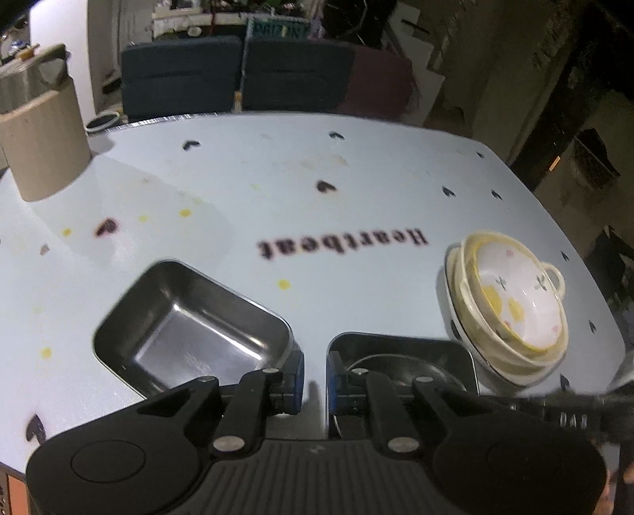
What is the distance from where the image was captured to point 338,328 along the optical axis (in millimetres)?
275

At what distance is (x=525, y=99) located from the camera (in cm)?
167.3

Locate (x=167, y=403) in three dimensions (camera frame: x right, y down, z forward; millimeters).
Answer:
(-46, 35, 78)

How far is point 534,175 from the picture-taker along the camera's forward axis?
1998 millimetres

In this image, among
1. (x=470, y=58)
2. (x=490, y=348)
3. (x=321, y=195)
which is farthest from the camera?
(x=470, y=58)

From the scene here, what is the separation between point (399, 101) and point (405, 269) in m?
2.04

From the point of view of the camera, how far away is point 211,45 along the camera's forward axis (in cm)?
55.9

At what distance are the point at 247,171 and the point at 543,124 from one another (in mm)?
2784

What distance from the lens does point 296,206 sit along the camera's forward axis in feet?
1.16

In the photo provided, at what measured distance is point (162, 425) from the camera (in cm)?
6.2

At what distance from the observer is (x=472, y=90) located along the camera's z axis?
7.002 feet

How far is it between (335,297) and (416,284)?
0.334ft

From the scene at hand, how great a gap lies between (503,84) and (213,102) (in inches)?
104.96

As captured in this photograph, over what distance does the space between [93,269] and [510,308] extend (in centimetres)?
46.9

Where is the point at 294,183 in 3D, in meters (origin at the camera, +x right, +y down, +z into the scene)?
(-0.030, -0.143, 0.380)

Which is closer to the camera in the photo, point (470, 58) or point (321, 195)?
point (321, 195)

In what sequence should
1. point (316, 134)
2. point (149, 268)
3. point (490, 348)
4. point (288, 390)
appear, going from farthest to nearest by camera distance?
point (316, 134)
point (490, 348)
point (149, 268)
point (288, 390)

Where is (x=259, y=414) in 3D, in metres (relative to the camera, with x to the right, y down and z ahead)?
(-0.015, 0.034, 0.074)

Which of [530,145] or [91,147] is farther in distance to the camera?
[530,145]

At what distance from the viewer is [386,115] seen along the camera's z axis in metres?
1.84

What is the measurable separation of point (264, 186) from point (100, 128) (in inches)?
66.31

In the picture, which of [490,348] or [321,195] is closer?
[490,348]

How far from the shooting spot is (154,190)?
1.063 ft
